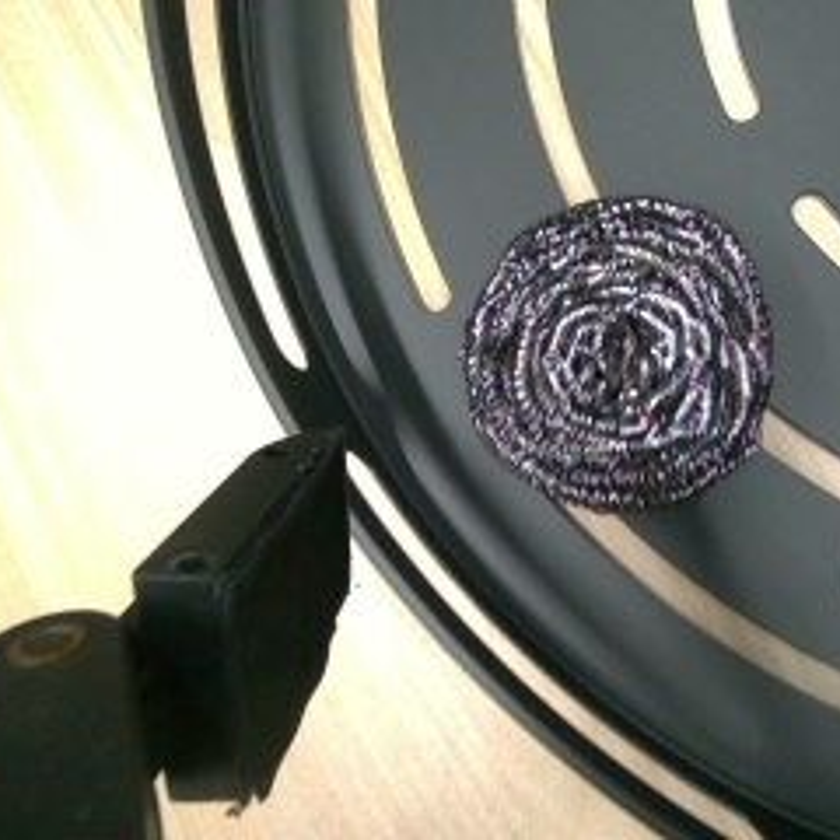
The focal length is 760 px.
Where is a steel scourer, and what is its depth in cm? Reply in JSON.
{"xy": [621, 355], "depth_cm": 13.1}
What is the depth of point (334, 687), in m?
0.18
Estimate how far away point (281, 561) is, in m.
0.08
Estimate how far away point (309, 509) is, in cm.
8.4
